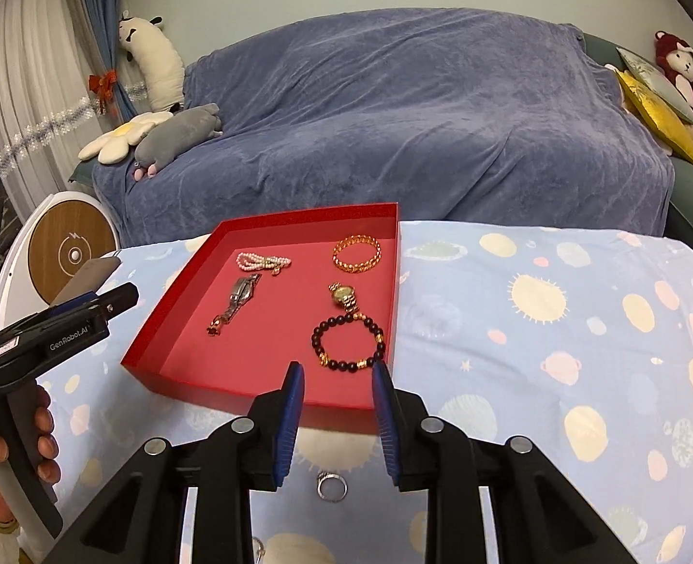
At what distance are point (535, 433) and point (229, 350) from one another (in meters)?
0.28

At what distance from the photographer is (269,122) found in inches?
42.03

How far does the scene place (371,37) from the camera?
898mm

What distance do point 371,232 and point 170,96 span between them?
174.7 centimetres

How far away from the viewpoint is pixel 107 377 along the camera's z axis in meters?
0.26

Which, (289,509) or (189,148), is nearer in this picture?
(289,509)

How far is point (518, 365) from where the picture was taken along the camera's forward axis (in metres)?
0.21

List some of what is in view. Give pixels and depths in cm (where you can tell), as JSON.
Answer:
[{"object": "red tray", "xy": [259, 229], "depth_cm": 38.1}, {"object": "silver ring", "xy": [332, 485]}]

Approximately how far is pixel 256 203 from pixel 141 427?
76.4cm

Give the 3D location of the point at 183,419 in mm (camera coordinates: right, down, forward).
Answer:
(-146, 123, 216)

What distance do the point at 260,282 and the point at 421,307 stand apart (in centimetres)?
18.8

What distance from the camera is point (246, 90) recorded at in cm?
115.4

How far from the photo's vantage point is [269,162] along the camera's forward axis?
807 mm

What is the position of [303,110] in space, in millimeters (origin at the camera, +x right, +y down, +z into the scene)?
(-161, -671, 1021)

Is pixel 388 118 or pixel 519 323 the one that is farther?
pixel 388 118

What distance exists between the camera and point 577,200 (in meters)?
0.62

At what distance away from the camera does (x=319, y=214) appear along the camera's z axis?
0.35 meters

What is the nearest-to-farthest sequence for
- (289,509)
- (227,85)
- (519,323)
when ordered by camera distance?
(289,509) < (519,323) < (227,85)
